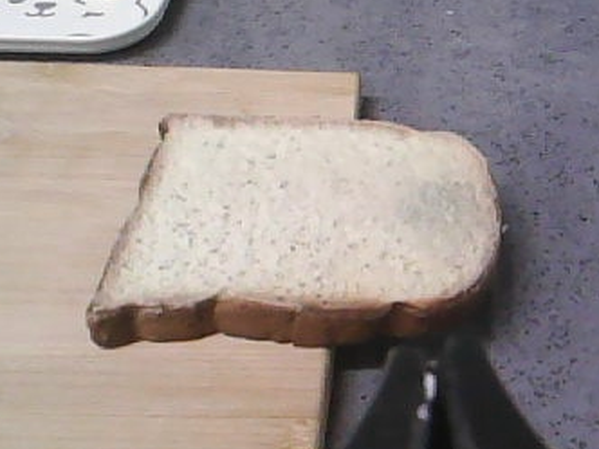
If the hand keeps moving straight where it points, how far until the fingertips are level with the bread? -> 195 millimeters.
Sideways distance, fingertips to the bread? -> 47 millimeters left.
